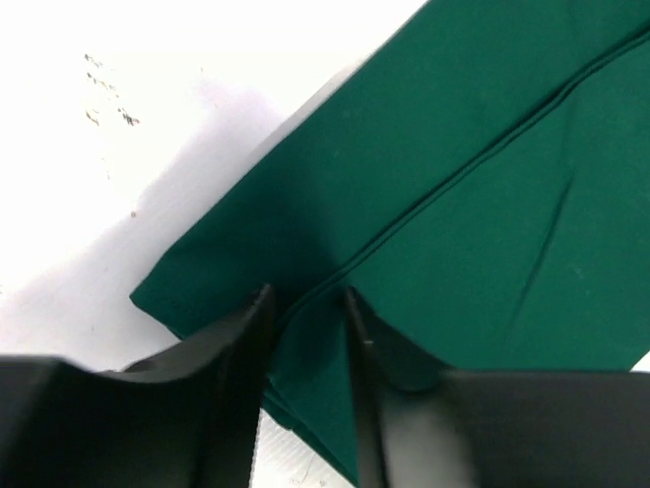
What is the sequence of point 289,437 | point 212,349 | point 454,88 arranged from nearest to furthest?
point 212,349, point 454,88, point 289,437

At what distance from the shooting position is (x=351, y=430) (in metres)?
0.18

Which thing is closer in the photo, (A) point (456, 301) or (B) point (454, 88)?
(B) point (454, 88)

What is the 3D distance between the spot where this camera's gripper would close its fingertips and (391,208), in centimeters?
4.9

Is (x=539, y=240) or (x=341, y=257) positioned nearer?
(x=341, y=257)

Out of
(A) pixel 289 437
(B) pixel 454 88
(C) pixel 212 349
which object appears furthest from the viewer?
(A) pixel 289 437

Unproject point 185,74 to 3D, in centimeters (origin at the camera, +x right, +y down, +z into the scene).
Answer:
(-4.7, -5.8, 13.3)

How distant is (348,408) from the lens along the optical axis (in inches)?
6.90

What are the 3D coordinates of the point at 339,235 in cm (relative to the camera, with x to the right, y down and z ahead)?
(0.6, -0.4, 15.7)

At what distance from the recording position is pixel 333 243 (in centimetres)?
15.7

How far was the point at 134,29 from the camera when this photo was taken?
12.6 centimetres

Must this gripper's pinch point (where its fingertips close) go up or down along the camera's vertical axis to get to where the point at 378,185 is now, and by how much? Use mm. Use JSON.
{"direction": "up", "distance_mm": 42}

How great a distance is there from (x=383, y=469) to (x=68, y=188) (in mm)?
127

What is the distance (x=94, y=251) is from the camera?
13.7 centimetres

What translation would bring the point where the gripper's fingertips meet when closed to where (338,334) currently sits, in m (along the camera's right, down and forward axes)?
(0.012, 0.019, 0.017)

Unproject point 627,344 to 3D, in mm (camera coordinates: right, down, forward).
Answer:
(178, 57, 231)

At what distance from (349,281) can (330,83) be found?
77mm

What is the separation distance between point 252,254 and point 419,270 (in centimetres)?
7.2

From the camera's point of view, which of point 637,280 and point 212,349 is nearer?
point 212,349

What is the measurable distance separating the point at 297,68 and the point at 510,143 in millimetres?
99

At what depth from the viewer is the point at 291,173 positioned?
0.484 feet

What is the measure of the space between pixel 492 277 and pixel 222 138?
0.13 metres

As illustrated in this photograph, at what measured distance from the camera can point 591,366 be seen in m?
0.23

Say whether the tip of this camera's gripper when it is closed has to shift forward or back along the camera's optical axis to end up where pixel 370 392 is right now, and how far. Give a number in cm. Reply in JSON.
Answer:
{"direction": "back", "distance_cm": 7.5}

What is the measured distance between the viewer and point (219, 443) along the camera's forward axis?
79 millimetres

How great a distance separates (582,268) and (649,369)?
0.341ft

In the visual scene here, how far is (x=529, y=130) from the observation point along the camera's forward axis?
0.578 feet
